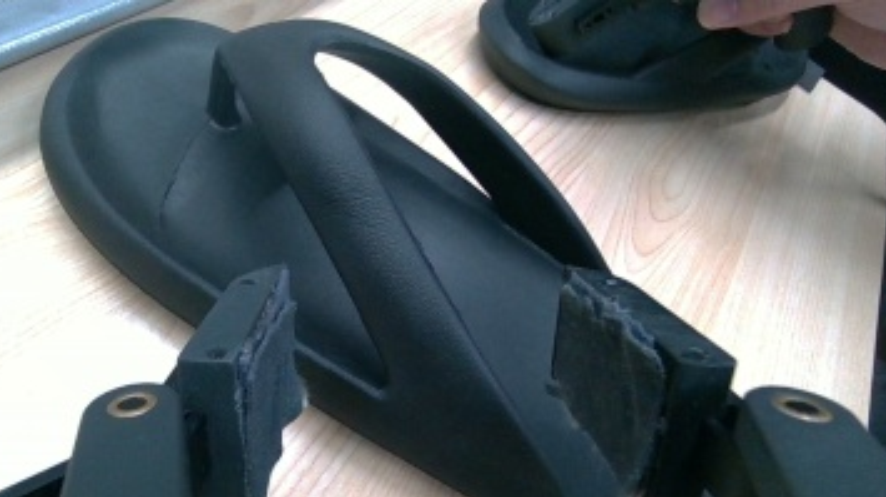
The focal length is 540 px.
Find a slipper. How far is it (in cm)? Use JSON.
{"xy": [225, 173], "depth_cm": 19.3}
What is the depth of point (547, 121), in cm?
28.9
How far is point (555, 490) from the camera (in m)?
0.157
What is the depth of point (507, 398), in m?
0.152
